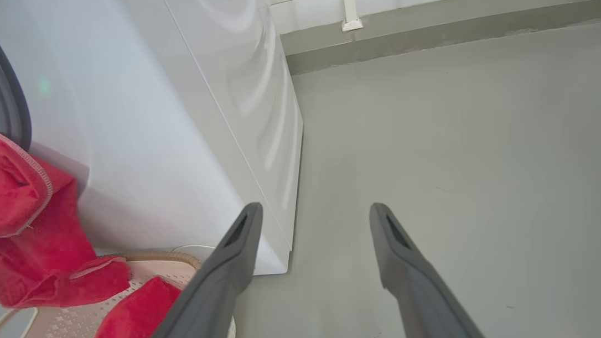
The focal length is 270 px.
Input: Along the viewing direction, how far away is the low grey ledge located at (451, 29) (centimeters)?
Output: 91.0cm.
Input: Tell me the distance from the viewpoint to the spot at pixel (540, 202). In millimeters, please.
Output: 446mm.
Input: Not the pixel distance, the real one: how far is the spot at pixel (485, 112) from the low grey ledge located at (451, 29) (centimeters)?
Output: 42.1cm.
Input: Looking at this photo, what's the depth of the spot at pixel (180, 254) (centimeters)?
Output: 36.2cm.
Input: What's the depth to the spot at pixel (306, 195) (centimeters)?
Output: 58.9cm.
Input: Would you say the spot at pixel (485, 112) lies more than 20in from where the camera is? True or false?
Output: True.
